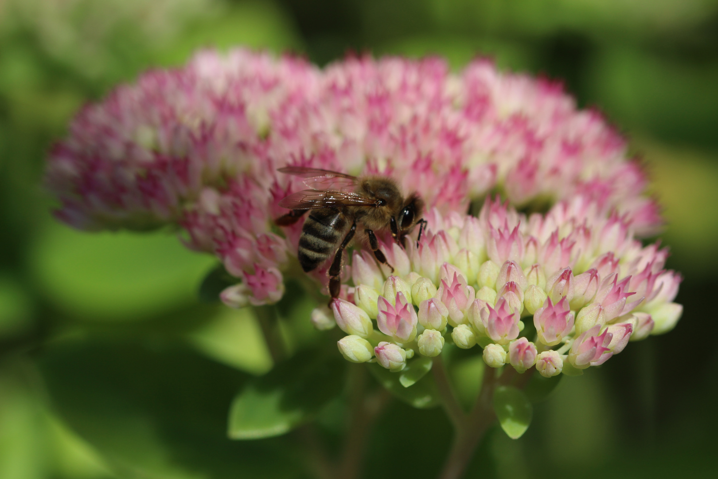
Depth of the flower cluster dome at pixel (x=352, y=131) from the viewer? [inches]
Roughly 4.4 inches.
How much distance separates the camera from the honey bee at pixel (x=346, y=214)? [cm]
I'd estimate 10.4 centimetres.
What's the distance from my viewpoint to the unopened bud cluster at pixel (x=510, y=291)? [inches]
The unopened bud cluster at pixel (x=510, y=291) sits about 3.6 inches away.
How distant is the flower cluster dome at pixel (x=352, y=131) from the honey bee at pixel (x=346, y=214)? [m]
It comes to 0.012 metres.
